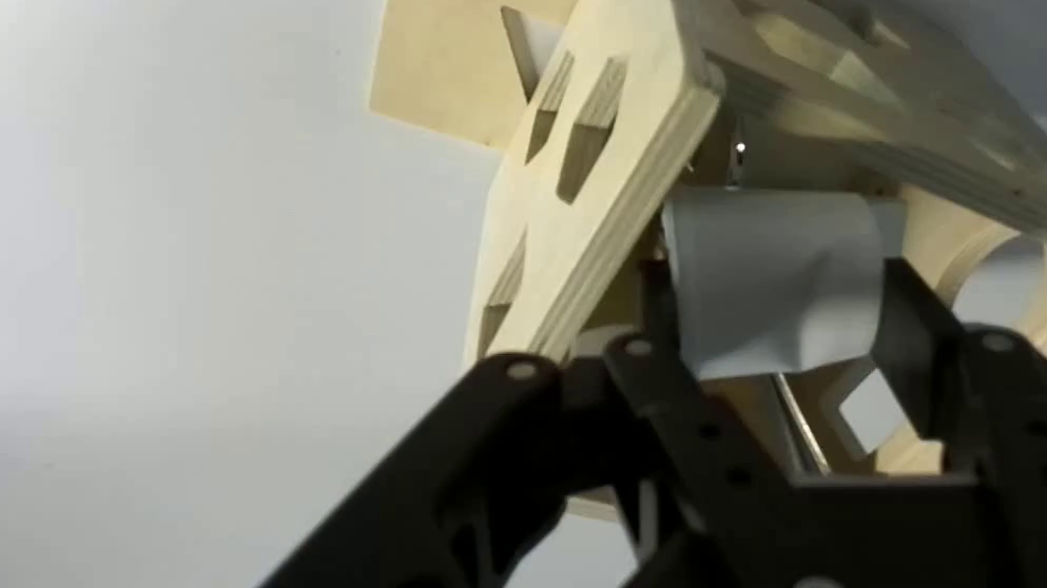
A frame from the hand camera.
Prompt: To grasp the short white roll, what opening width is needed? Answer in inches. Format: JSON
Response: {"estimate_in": 1.7}

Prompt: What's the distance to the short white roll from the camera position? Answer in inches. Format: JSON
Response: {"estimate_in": 6.2}

